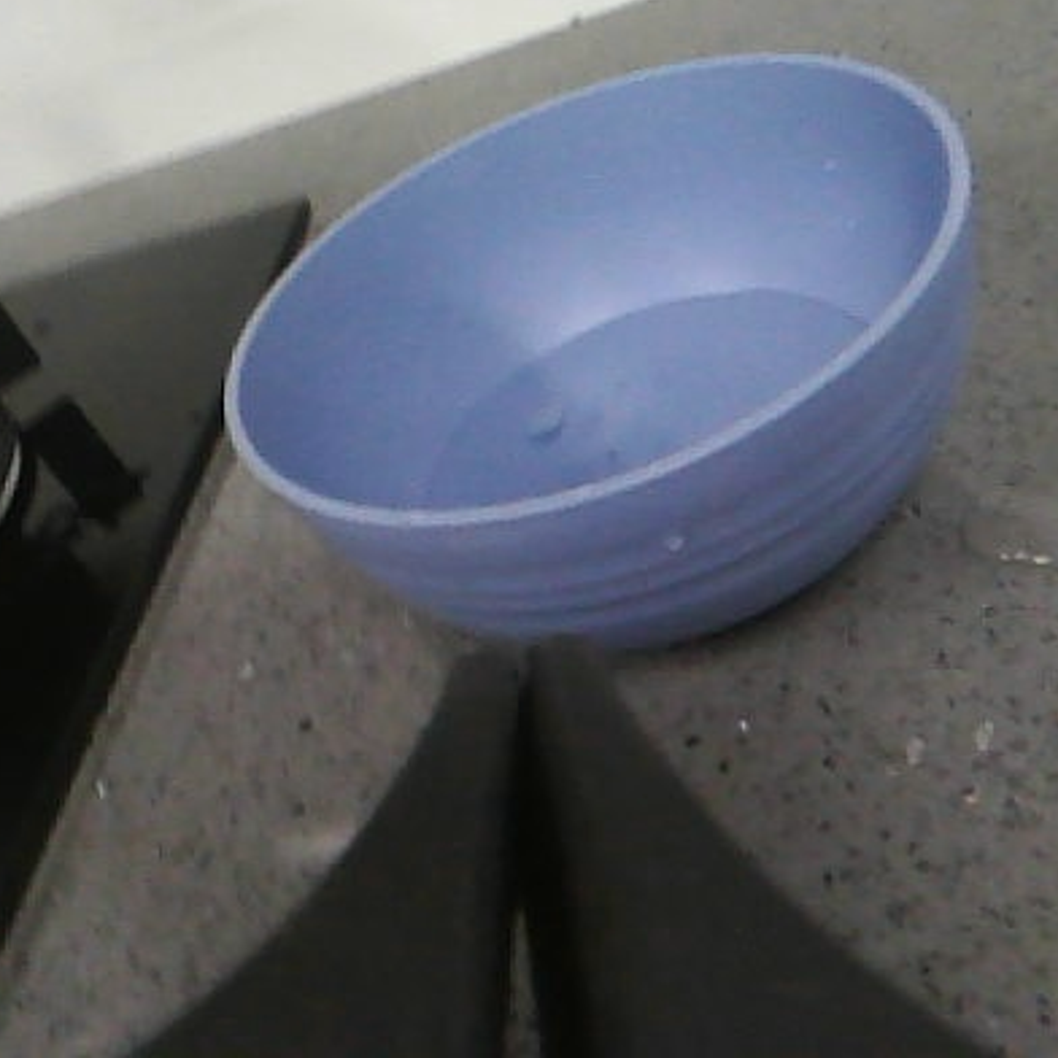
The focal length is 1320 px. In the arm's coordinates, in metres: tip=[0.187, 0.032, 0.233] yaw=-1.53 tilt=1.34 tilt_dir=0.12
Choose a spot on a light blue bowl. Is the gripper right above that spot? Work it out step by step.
Light blue bowl: pixel (616, 368)
Spot straight below the gripper: below the picture
Error right in the picture ≈ -0.009 m
Error up in the picture ≈ 0.192 m
Picture right, in the arm's axes = (cos(yaw), sin(yaw)) = (cos(-1.53), sin(-1.53)) = (0.041, -0.999)
Picture up, in the arm's axes = (-sin(yaw), cos(yaw)) = (0.999, 0.041)
Move = error right × picture right + error up × picture up = -0.009 × (0.041, -0.999) + 0.192 × (0.999, 0.041) = (0.191, 0.017) m
New position = tip + move = (0.187, 0.032) + (0.191, 0.017) = (0.378, 0.049) m
Length of the move = √(0.191² + 0.017²) = 0.192 m
Lined up (within 0.02 m)? 0.192 ≥ 0.02, so no
